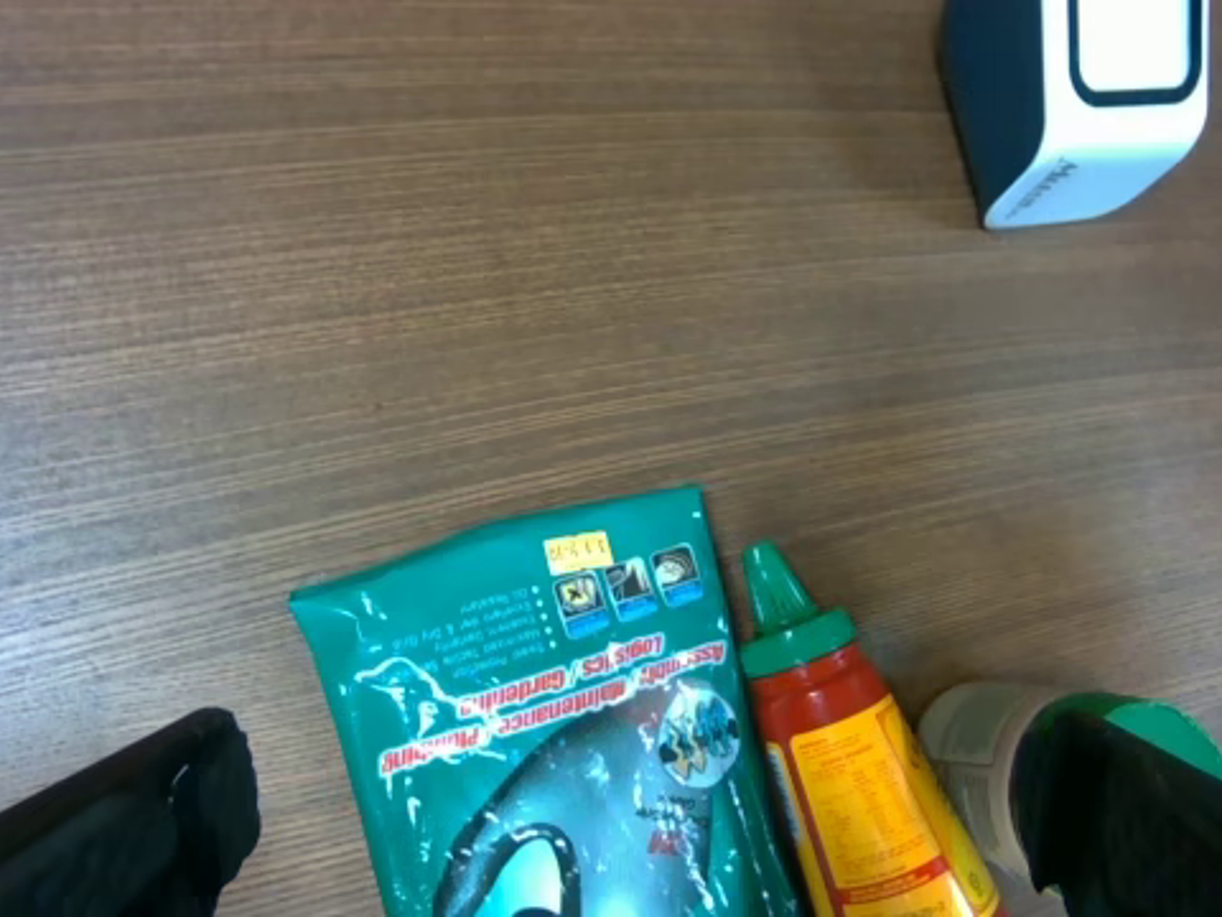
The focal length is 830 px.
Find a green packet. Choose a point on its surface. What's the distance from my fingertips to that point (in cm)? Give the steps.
Where the fingertips would meet: pixel (641, 752), depth ≈ 9.5 cm
Green packet: pixel (525, 650), depth ≈ 26.3 cm
Forward = object depth - fingertip depth = 26.3 - 9.5 = 16.8 cm
Right of the fingertips ≈ -3.8 cm
Down from the fingertips ≈ 2.7 cm
Straight-line distance = √(forward² + right² + down²) = √(16.8² + (-3.8)² + 2.7²) = 17.4 cm
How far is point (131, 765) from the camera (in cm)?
7.6
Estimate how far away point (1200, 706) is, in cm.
36.2
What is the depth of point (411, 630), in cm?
25.6
